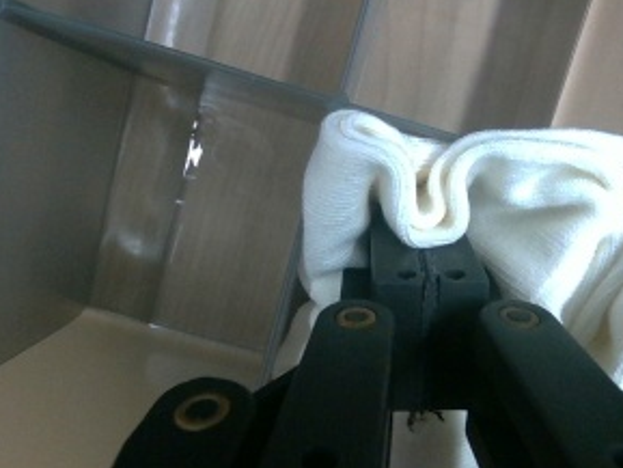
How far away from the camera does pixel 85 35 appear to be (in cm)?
8.8

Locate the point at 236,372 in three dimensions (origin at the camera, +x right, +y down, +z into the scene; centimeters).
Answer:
(-2.2, 4.1, 14.3)

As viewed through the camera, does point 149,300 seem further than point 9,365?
Yes

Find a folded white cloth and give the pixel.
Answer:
[511,214]

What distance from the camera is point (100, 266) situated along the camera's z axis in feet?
0.464

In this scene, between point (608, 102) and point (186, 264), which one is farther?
point (186, 264)

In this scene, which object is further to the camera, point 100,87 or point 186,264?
point 186,264

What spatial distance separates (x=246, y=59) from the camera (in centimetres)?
12.9

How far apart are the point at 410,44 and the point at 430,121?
0.021 m

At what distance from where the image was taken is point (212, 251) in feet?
0.452

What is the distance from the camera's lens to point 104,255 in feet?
0.463

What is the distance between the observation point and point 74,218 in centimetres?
12.5

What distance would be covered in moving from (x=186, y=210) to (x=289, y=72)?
0.048 m

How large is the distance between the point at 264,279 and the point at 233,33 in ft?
0.223

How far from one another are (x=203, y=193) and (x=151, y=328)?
4.3 cm

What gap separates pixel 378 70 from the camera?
12.5cm

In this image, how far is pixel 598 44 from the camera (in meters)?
0.114

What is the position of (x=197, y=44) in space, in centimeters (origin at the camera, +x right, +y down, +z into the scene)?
(-3.0, -5.1, 13.0)
